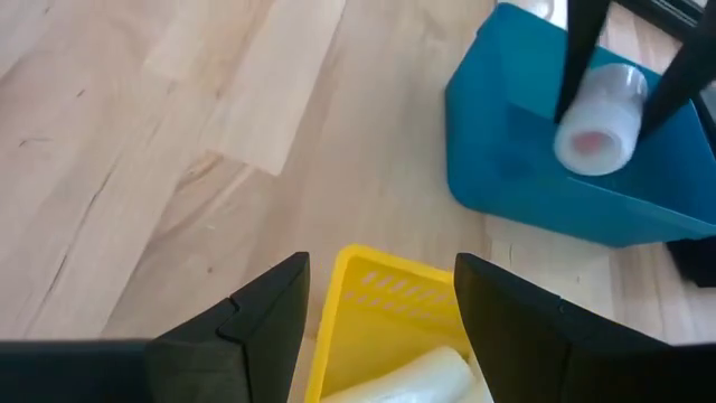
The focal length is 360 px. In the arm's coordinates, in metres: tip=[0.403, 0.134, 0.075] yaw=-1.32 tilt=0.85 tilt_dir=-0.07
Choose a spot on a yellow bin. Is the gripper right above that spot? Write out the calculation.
Yellow bin: at (369, 302)
Going straight down, the gripper lands at: (319, 308)
Gap right in the picture ~ 0.022 m
Gap up in the picture ~ 0.001 m
Picture right, in the arm's axes = (cos(yaw), sin(yaw)) = (cos(-1.32), sin(-1.32)) = (0.248, -0.969)
Picture up, in the arm's axes = (-sin(yaw), cos(yaw)) = (0.969, 0.248)
Move = gap right * picture right + gap up * picture up = 0.022 * (0.248, -0.969) + 0.001 * (0.969, 0.248) = (0.006, -0.021) m
Target = tip + move = (0.403, 0.134) + (0.006, -0.021) = (0.409, 0.113) m
Distance to move = sqrt(0.006**2 + (-0.021)**2) = 0.022 m
Lined up (within 0.02 m)? 0.022 >= 0.02, so no
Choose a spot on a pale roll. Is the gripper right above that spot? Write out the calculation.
Pale roll: at (408, 378)
Going straight down, the gripper lands at: (319, 308)
Gap right in the picture ~ 0.037 m
Gap up in the picture ~ -0.032 m
Picture right, in the arm's axes = (cos(yaw), sin(yaw)) = (cos(-1.32), sin(-1.32)) = (0.248, -0.969)
Picture up, in the arm's axes = (-sin(yaw), cos(yaw)) = (0.969, 0.248)
Move = gap right * picture right + gap up * picture up = 0.037 * (0.248, -0.969) + (-0.032) * (0.969, 0.248) = (-0.022, -0.044) m
Target = tip + move = (0.403, 0.134) + (-0.022, -0.044) = (0.381, 0.090) m
Distance to move = sqrt((-0.022)**2 + (-0.044)**2) = 0.049 m
Lined up (within 0.02 m)? 0.049 >= 0.02, so no
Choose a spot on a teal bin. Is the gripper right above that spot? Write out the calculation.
Teal bin: at (526, 158)
Going straight down, the gripper lands at: (319, 308)
Gap right in the picture ~ 0.090 m
Gap up in the picture ~ 0.070 m
Picture right, in the arm's axes = (cos(yaw), sin(yaw)) = (cos(-1.32), sin(-1.32)) = (0.248, -0.969)
Picture up, in the arm's axes = (-sin(yaw), cos(yaw)) = (0.969, 0.248)
Move = gap right * picture right + gap up * picture up = 0.090 * (0.248, -0.969) + 0.070 * (0.969, 0.248) = (0.090, -0.070) m
Target = tip + move = (0.403, 0.134) + (0.090, -0.070) = (0.493, 0.064) m
Distance to move = sqrt(0.090**2 + (-0.070)**2) = 0.114 m
Lined up (within 0.02 m)? 0.114 >= 0.02, so no
